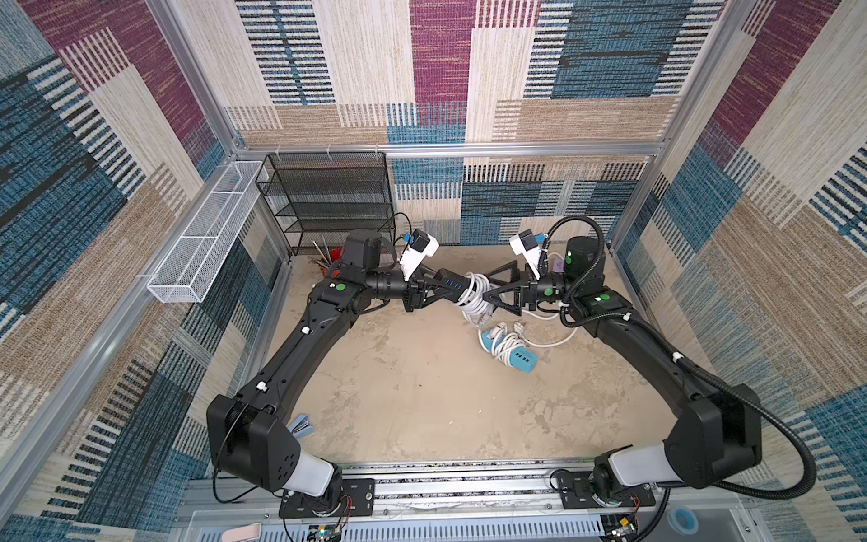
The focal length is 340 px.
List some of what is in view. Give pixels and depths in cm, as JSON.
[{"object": "teal power strip", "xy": [522, 359], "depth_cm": 88.9}, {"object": "white wire mesh basket", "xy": [189, 270], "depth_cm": 72.0}, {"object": "white cord on teal strip", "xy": [498, 341], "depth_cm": 91.5}, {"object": "black wire mesh shelf", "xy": [309, 194], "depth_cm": 110.2}]
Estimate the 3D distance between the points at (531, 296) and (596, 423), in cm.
44.3
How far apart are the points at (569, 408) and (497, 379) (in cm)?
19.1
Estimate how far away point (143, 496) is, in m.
0.656
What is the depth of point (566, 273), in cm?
64.5
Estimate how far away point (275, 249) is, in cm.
120.1
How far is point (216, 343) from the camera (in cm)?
88.0
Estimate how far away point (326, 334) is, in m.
0.512
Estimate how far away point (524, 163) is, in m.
1.023
